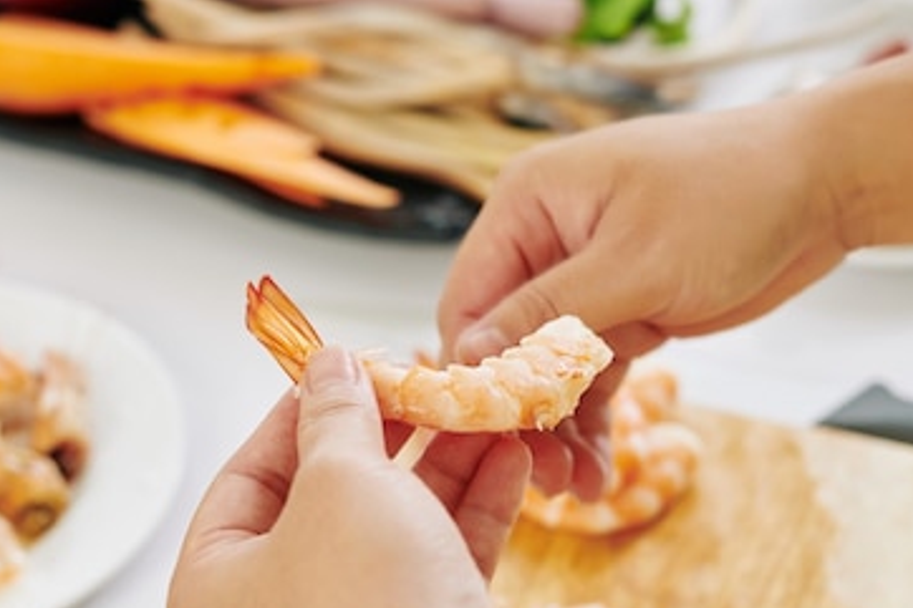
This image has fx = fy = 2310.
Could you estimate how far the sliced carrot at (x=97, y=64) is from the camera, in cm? 94.8 cm
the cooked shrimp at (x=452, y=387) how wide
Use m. 0.018 m
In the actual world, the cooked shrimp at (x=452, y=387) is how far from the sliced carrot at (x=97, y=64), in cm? 40.1 cm
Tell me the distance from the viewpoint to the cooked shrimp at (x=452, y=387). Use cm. 60.3 cm
